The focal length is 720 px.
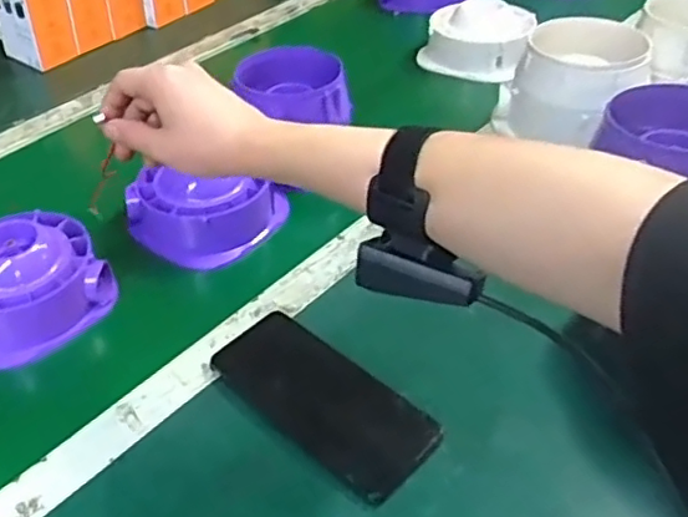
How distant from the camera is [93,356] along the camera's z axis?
0.62m

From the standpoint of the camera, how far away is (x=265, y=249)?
0.71 meters

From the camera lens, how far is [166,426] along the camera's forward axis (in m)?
0.49

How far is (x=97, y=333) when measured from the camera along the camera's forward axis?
0.63 meters

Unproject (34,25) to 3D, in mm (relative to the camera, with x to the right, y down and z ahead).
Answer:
(-409, -308, 878)

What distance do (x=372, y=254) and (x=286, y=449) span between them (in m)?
0.15

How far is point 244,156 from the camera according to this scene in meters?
0.43

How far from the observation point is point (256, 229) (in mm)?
663

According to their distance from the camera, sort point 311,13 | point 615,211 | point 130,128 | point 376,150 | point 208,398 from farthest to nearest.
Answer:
point 311,13, point 208,398, point 130,128, point 376,150, point 615,211

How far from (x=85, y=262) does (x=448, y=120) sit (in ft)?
1.77

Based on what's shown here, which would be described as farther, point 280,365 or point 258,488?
point 280,365

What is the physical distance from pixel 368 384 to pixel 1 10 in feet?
2.43

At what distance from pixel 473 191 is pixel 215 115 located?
16.5 centimetres

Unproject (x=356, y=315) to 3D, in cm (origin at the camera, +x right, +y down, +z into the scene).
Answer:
(0.7, 4.4, 57.5)

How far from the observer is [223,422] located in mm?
496

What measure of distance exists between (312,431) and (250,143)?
198 millimetres

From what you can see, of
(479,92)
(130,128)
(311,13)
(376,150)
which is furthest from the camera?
(311,13)

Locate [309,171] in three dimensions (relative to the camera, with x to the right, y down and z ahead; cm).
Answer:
(-2.1, -5.1, 41.7)

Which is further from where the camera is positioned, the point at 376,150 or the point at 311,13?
the point at 311,13

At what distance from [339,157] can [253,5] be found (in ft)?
2.73

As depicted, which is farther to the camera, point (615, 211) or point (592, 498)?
point (592, 498)

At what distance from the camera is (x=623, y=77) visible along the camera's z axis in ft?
2.32

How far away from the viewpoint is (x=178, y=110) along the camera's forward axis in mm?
433
